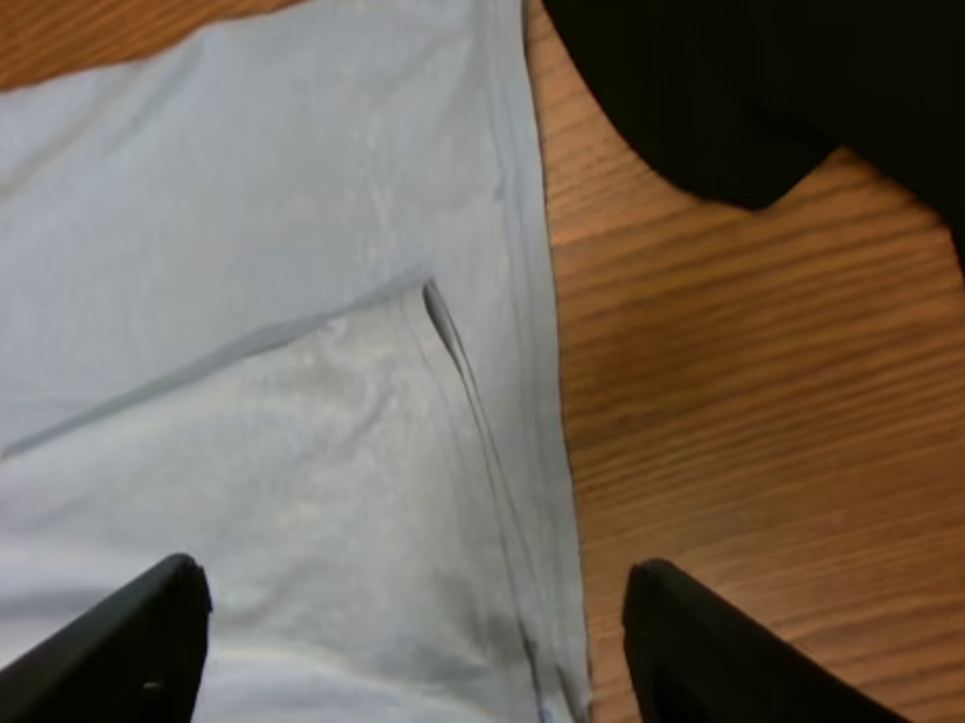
* **fingertip offset to the black garment at (x=835, y=81) (cm; count right and up and forward as positive):** +12.9, +6.0, +15.1
* **distance from camera to the cloth at (x=174, y=351) (cm):** 27.9
* **sideways offset of the cloth at (x=174, y=351) from fingertips (cm; use signs: + is right):** -10.1
